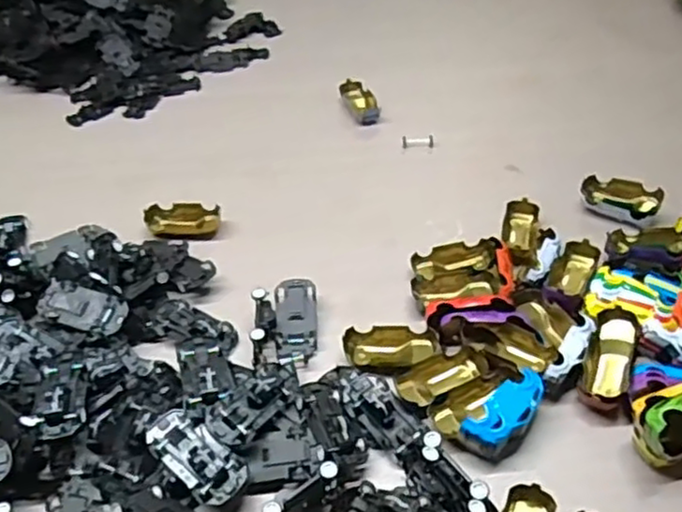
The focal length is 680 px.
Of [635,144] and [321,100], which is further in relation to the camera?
[321,100]

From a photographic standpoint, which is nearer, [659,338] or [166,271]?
[659,338]

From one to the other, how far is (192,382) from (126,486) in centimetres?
7.1

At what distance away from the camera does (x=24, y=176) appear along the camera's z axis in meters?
0.660

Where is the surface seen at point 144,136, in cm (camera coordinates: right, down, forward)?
(-20.4, -12.4, 70.5)

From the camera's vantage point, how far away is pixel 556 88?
28.89 inches

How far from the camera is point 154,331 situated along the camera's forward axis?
48.9 centimetres

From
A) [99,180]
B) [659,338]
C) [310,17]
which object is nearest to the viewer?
[659,338]

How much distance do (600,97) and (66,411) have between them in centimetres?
60.7

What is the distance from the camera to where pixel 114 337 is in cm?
47.6

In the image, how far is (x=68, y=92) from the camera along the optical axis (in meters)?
0.764

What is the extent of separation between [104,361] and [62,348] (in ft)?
0.113

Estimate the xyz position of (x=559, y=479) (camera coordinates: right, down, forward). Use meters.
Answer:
(0.132, 0.135, 0.405)

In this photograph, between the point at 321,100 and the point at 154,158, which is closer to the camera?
the point at 154,158

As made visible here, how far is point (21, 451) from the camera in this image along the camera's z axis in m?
0.393

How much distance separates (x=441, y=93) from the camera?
0.730m

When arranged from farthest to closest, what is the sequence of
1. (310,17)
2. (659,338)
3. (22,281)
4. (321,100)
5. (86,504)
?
(310,17) > (321,100) > (22,281) > (659,338) > (86,504)

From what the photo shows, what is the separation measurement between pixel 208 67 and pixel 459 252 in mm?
420

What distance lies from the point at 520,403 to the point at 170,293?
0.272 meters

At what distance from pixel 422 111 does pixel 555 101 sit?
146mm

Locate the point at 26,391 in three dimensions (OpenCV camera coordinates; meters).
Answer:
(-0.199, 0.086, 0.431)

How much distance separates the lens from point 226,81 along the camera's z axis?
781 mm

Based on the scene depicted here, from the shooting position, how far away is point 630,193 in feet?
1.888
